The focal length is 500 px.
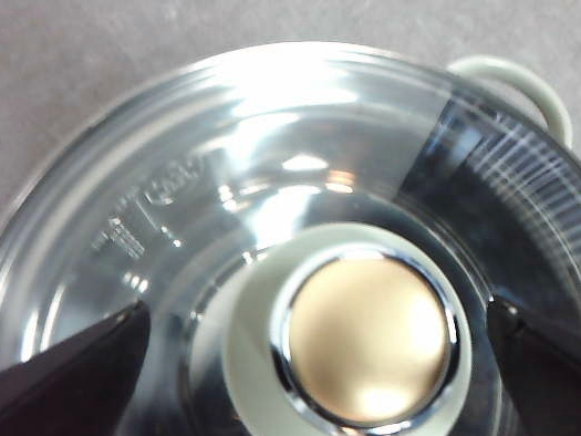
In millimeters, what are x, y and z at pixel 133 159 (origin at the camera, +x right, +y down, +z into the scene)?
(-59, -22, 193)

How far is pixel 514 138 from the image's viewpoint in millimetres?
204

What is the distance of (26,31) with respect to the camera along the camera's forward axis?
361mm

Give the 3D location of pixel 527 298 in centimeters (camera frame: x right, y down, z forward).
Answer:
(10.6, 3.6, 22.0)

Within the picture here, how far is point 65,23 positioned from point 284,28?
0.154 metres

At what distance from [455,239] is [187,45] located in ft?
0.776

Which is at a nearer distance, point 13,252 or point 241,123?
point 13,252

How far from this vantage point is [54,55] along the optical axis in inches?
14.00

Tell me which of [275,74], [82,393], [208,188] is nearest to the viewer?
[82,393]

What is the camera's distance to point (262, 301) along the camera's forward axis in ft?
0.444

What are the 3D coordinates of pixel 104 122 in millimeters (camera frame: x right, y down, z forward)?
(-67, -35, 187)

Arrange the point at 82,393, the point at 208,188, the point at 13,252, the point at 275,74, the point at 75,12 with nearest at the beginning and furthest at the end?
the point at 82,393 → the point at 13,252 → the point at 275,74 → the point at 208,188 → the point at 75,12

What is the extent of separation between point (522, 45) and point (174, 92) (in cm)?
29.8

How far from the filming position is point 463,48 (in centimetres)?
37.1

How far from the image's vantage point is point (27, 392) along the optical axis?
88mm

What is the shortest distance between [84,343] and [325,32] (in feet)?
1.040

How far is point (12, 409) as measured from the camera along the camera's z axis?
83 millimetres

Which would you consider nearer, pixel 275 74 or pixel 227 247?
pixel 275 74

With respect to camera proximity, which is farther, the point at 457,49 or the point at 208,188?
the point at 457,49

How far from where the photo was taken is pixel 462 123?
0.209 meters

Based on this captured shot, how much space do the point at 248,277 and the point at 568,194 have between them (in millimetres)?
136

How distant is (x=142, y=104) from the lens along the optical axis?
19.1 cm

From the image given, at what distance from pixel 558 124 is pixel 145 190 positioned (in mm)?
180
